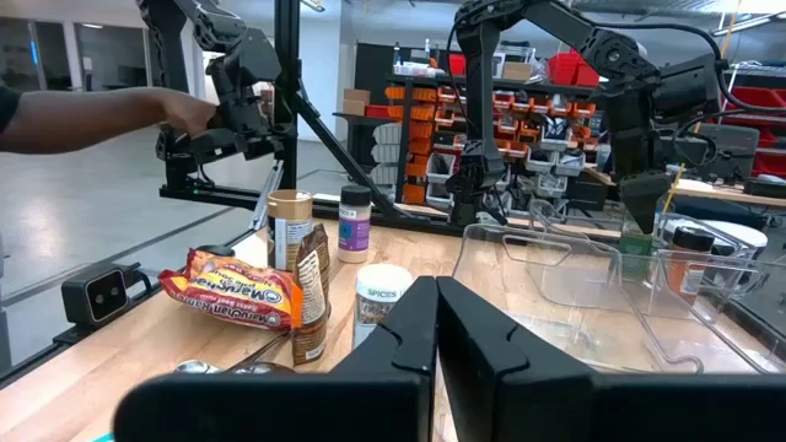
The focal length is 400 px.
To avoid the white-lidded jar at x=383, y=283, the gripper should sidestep right.
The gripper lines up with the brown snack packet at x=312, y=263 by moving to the left.
